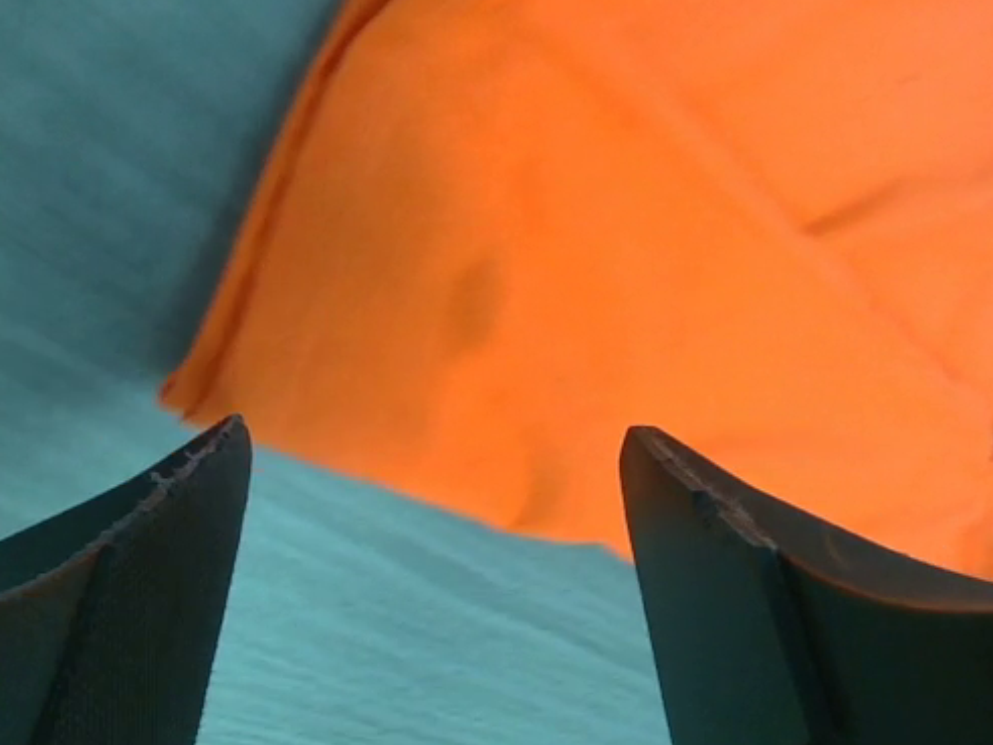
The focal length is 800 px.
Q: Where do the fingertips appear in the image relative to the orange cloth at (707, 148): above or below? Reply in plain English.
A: The fingertips appear below the orange cloth at (707, 148) in the image.
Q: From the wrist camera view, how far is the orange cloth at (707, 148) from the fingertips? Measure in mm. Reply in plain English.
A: 129 millimetres, roughly.
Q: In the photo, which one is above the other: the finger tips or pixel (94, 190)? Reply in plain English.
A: In the photo, pixel (94, 190) is above the finger tips.
